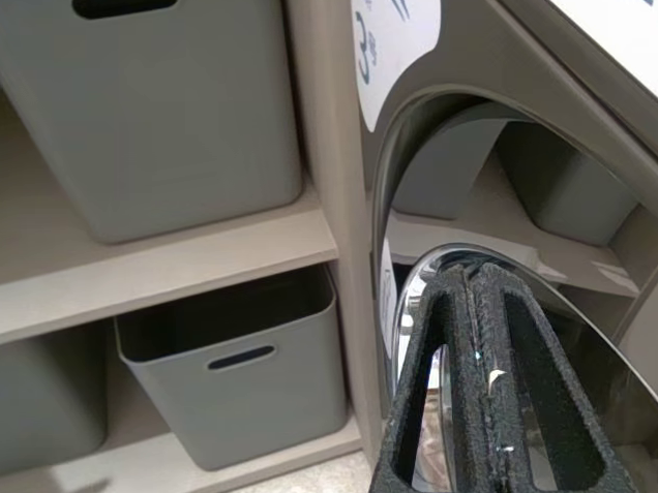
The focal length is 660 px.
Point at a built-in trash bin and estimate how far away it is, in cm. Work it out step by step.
Pixel: (230, 350)
Opposite edges: (150, 397), (338, 347)
Size in the image = √((338 - 150)² + (397 - 347)²) = 195 px
Actual size ≈ 23.9 cm
Depth = focal length · actual size / size in the image = 660 · 23.9 / 195 = 80.9 cm
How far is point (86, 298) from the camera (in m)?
0.680
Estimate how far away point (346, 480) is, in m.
1.039
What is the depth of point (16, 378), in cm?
83.5
